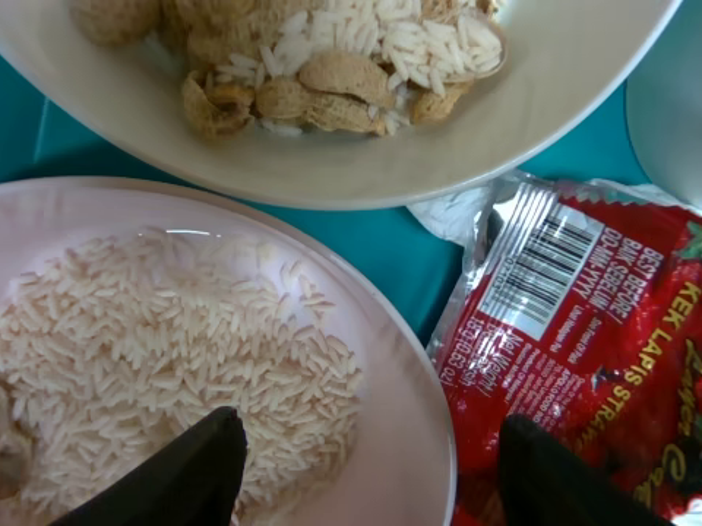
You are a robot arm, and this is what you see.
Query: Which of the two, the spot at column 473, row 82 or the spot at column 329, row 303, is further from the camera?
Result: spot at column 329, row 303
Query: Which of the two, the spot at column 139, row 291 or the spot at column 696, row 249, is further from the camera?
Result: spot at column 139, row 291
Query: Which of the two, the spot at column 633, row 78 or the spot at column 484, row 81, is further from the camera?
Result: spot at column 633, row 78
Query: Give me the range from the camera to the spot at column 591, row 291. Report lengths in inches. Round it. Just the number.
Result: 4
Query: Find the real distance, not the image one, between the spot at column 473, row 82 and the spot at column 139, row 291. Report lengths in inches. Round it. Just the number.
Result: 4
